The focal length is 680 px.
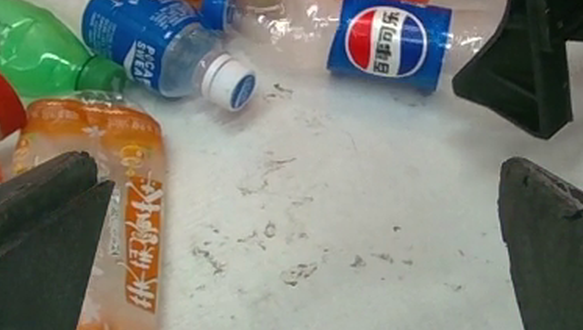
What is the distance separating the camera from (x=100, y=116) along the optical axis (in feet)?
1.343

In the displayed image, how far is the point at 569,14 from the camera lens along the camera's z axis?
32.1 cm

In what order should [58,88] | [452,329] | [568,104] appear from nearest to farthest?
[568,104], [452,329], [58,88]

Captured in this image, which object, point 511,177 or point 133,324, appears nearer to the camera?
point 511,177

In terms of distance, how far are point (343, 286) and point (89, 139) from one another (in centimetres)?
16.9

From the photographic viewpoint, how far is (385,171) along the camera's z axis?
43.5 cm

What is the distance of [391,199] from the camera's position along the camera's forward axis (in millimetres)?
425

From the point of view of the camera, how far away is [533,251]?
12.5 centimetres

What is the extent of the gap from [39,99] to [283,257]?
172mm

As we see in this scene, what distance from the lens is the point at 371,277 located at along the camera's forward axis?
39.7cm

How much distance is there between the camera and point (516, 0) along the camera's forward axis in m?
0.319

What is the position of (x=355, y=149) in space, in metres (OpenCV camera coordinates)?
(0.043, -0.011, 0.445)

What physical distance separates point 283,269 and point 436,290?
8.9 cm

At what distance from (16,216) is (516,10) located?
276 mm

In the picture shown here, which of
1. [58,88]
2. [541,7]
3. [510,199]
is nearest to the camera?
[510,199]

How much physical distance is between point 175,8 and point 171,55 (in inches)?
1.31

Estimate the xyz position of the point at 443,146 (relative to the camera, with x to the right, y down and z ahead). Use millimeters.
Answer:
(101, -13, 446)

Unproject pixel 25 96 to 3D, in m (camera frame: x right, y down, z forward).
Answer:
(-0.161, -0.042, 0.416)

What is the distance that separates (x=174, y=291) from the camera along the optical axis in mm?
393

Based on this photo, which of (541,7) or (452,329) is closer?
(541,7)

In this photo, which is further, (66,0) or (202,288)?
(66,0)

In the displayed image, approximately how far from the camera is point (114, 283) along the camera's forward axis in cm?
35.4

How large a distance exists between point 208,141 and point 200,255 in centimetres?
8.0
